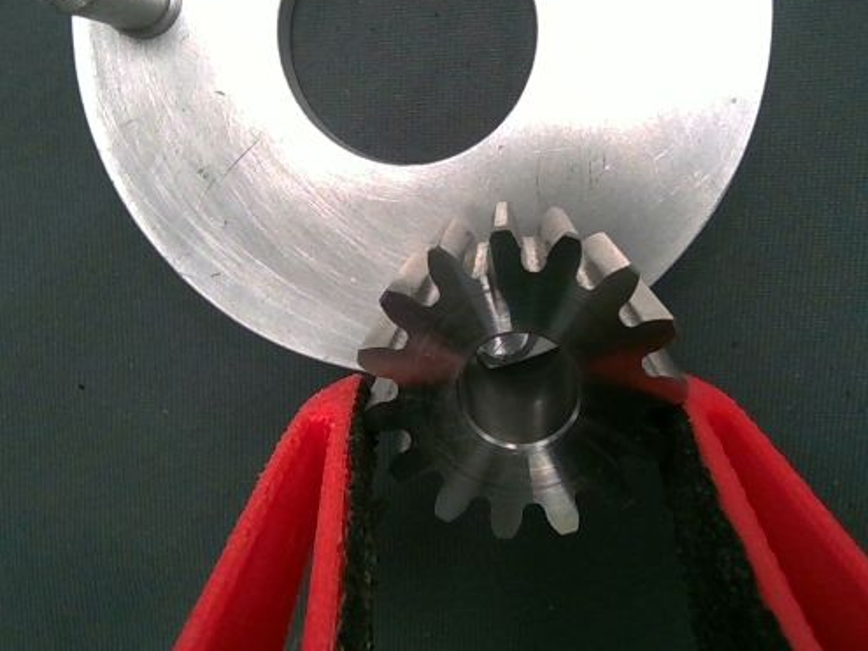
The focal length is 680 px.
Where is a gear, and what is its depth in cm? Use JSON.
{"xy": [551, 414], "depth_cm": 8.9}
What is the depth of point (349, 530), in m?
0.068
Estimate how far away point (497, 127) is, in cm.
13.6
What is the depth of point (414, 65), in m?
0.136
